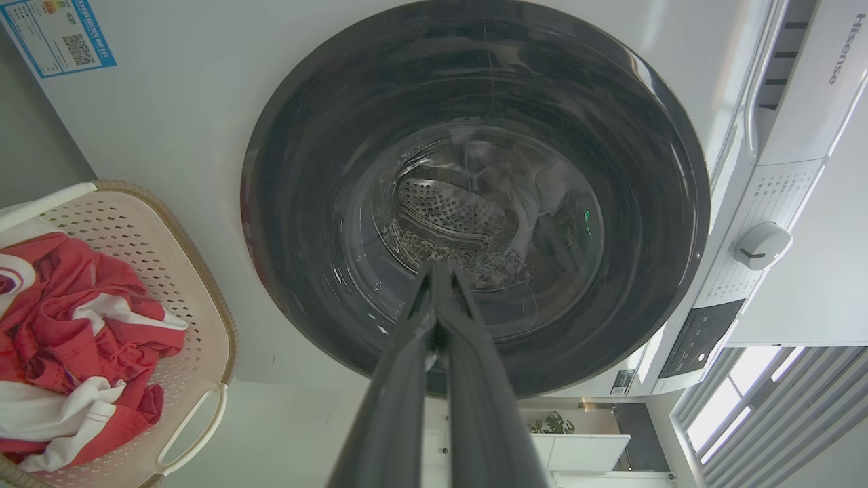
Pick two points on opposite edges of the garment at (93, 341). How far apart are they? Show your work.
Physical size ≈ 22.7 cm
Edges: (93, 251), (93, 458)
Size in the image = 458 − 251 = 207 px
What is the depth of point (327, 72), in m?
0.272
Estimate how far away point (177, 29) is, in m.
0.283
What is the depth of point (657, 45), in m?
0.256
